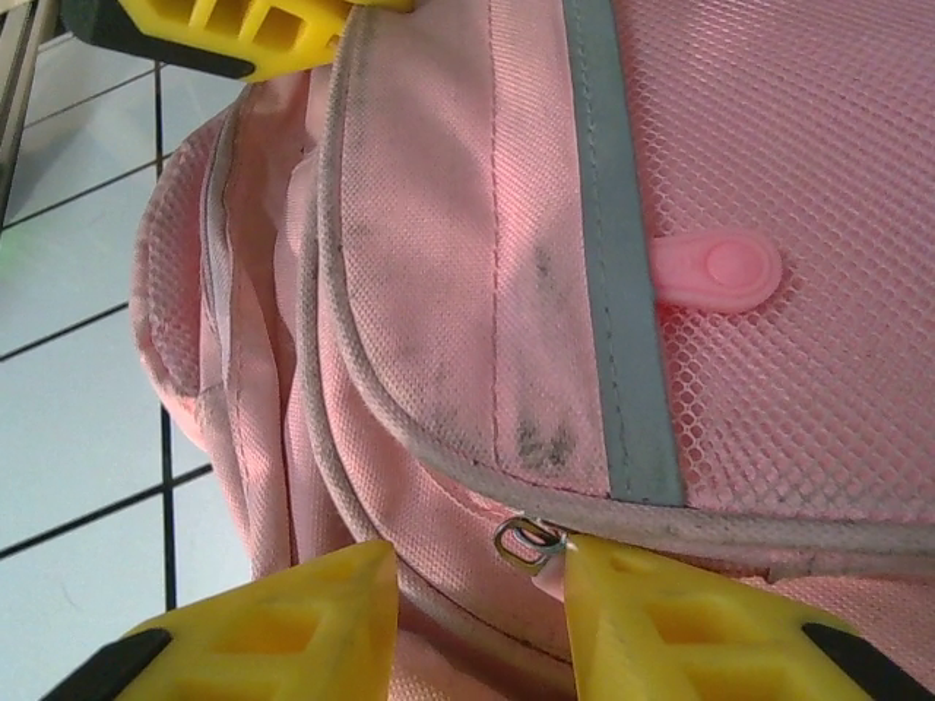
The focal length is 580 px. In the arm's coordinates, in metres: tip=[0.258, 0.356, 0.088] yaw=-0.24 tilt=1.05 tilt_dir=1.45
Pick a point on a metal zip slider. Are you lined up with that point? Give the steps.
Metal zip slider: pixel (547, 539)
Going straight down, the gripper lands at: (496, 588)
Gap right in the picture ≈ 0.011 m
Gap up in the picture ≈ 0.004 m
Picture right, in the arm's axes = (cos(yaw), sin(yaw)) = (cos(-0.24), sin(-0.24)) = (0.971, -0.238)
Picture up, in the arm's axes = (-sin(yaw), cos(yaw)) = (0.238, 0.971)
Move = gap right × picture right + gap up × picture up = 0.011 × (0.971, -0.238) + 0.004 × (0.238, 0.971) = (0.012, 0.001) m
Target = tip + move = (0.258, 0.356) + (0.012, 0.001) = (0.270, 0.357) m
Distance to move = √(0.012² + 0.001²) = 0.012 m
Lined up (within 0.02 m)? 0.012 < 0.02, so yes
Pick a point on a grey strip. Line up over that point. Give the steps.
Grey strip: pixel (634, 405)
Going straight down, the gripper lands at: (496, 588)
Gap right in the picture ≈ 0.027 m
Gap up in the picture ≈ 0.018 m
Picture right, in the arm's axes = (cos(yaw), sin(yaw)) = (cos(-0.24), sin(-0.24)) = (0.971, -0.238)
Picture up, in the arm's axes = (-sin(yaw), cos(yaw)) = (0.238, 0.971)
Move = gap right × picture right + gap up × picture up = 0.027 × (0.971, -0.238) + 0.018 × (0.238, 0.971) = (0.031, 0.011) m
Target = tip + move = (0.258, 0.356) + (0.031, 0.011) = (0.289, 0.367) m
Distance to move = √(0.031² + 0.011²) = 0.033 m
Lined up before the move (within 0.02 m)? 0.033 ≥ 0.02, so no
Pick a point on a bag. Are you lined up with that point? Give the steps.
Bag: pixel (406, 256)
Going straight down, the gripper lands at: (496, 588)
Gap right in the picture ≈ -0.008 m
Gap up in the picture ≈ 0.050 m
Picture right, in the arm's axes = (cos(yaw), sin(yaw)) = (cos(-0.24), sin(-0.24)) = (0.971, -0.238)
Picture up, in the arm's axes = (-sin(yaw), cos(yaw)) = (0.238, 0.971)
Move = gap right × picture right + gap up × picture up = -0.008 × (0.971, -0.238) + 0.050 × (0.238, 0.971) = (0.004, 0.050) m
Target = tip + move = (0.258, 0.356) + (0.004, 0.050) = (0.262, 0.406) m
Distance to move = √(0.004² + 0.050²) = 0.050 m
Lined up (within 0.02 m)? 0.050 ≥ 0.02, so no
